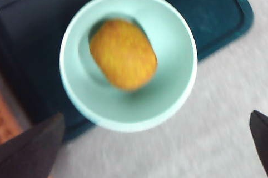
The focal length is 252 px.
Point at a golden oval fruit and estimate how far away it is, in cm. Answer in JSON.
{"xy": [123, 54], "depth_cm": 23.7}
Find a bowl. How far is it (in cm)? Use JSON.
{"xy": [182, 86], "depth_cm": 24.2}
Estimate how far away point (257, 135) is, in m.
0.113
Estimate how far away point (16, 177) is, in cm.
8.8
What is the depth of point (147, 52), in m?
0.246
